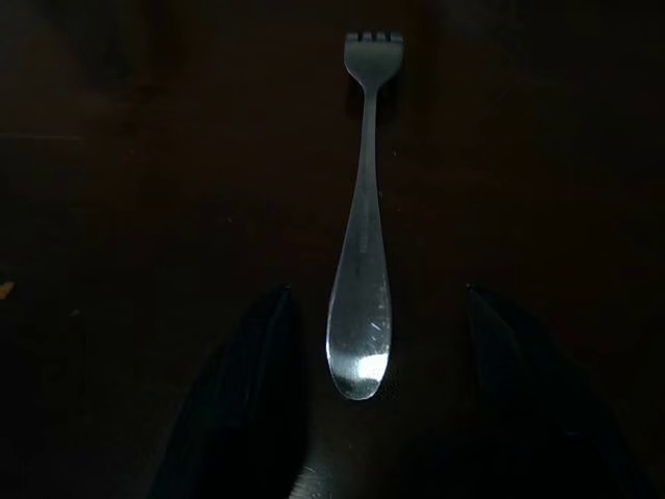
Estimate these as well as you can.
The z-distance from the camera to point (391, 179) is 13 centimeters.
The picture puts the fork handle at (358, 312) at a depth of 11 centimeters.
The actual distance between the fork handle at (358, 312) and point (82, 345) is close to 7 centimeters.
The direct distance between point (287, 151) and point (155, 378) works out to 8 centimeters.
